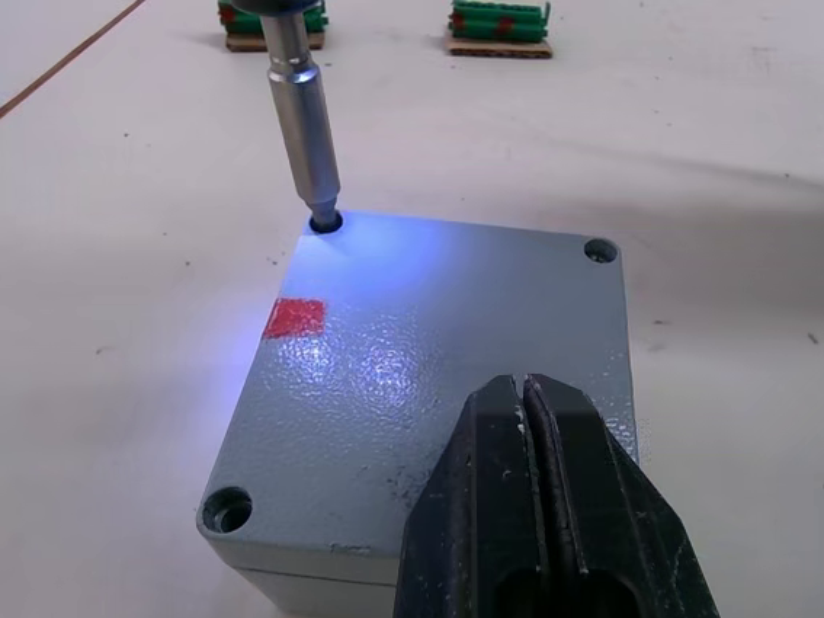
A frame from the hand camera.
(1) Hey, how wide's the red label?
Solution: About 1.1 cm, judging by the image.
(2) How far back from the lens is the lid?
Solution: The camera is 10.8 cm from the lid.
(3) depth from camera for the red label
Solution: Depth: 11.4 cm.
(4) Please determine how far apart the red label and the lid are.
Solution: That's roughly 3.1 cm.
